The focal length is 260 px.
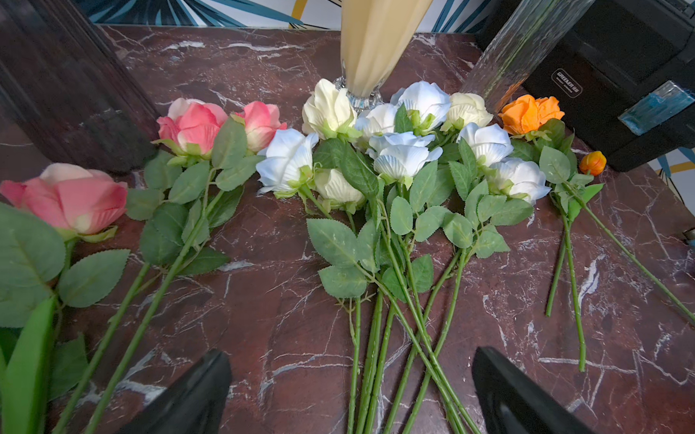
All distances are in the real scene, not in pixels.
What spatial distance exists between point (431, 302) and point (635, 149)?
501 millimetres

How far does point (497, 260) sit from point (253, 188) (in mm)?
330

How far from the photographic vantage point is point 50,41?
0.581 ft

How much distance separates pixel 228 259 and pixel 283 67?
0.296 m

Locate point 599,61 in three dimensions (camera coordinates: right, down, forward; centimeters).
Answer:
(43.6, -25.3, 43.3)

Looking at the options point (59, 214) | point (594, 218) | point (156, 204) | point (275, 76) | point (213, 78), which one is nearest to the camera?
point (59, 214)

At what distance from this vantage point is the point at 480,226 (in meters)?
0.342

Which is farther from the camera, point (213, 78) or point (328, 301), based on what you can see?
point (213, 78)

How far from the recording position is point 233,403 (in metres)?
0.223

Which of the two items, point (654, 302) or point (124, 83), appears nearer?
point (124, 83)

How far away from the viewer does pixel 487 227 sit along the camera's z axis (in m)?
0.347

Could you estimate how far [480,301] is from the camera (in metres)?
0.315

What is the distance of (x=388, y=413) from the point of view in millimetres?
246

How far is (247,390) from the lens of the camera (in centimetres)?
22.9

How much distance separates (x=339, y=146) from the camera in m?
0.302

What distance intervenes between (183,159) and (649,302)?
0.665m

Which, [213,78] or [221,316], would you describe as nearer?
[221,316]

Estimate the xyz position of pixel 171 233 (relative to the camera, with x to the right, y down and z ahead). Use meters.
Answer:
(-0.169, 0.014, 0.249)

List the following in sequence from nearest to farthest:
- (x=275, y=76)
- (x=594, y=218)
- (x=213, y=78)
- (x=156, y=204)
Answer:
(x=156, y=204) → (x=213, y=78) → (x=275, y=76) → (x=594, y=218)

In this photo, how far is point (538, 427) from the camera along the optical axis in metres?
0.064

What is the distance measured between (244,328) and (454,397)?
0.704ft

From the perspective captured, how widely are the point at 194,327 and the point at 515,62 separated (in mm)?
509

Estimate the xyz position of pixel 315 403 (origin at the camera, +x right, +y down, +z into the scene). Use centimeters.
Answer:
(-2.8, 15.8, 23.6)
